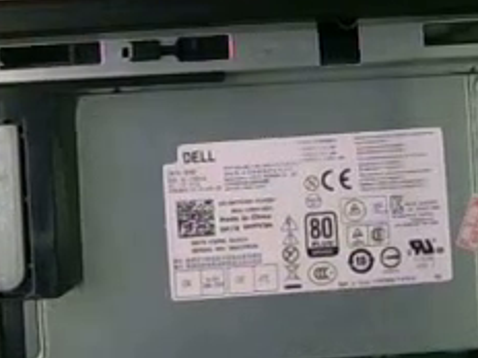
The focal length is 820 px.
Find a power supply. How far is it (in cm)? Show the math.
Position in the image: (283, 225)
Endpoints: (82, 230), (468, 206)
Apparent span = √((468 - 82)² + (230 - 206)²) = 387 px
Actual span ≈ 10.6 cm
Distance from the camera = focal length · actual span / apparent span = 820 · 10.6 / 387 = 22.5 cm
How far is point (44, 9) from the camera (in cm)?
21.2
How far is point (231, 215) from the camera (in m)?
0.223
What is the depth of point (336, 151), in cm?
22.3
